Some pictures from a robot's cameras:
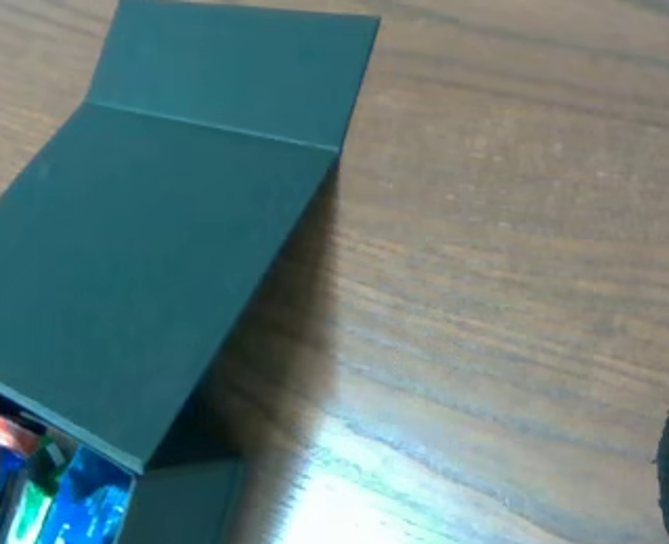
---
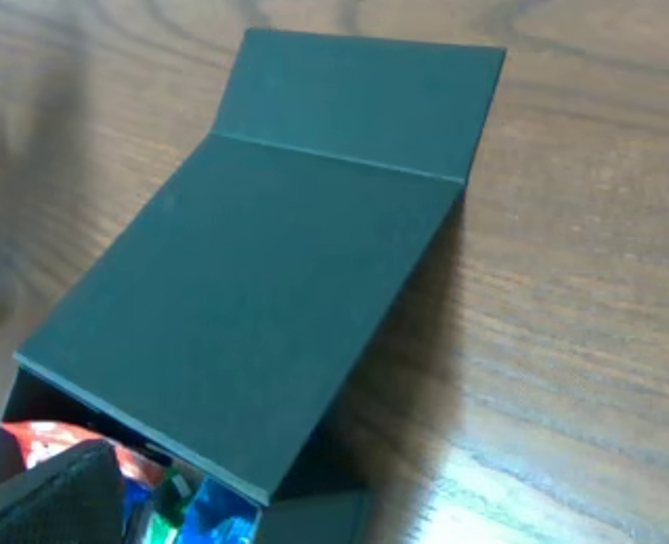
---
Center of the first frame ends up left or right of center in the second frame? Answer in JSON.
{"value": "right"}

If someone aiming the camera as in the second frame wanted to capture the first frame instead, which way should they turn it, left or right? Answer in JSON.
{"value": "right"}

